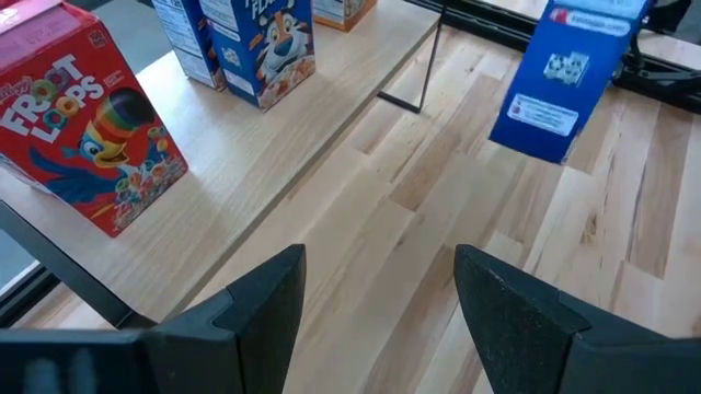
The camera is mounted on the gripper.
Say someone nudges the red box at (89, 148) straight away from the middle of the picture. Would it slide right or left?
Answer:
left
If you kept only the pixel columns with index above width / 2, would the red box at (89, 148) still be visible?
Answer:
no
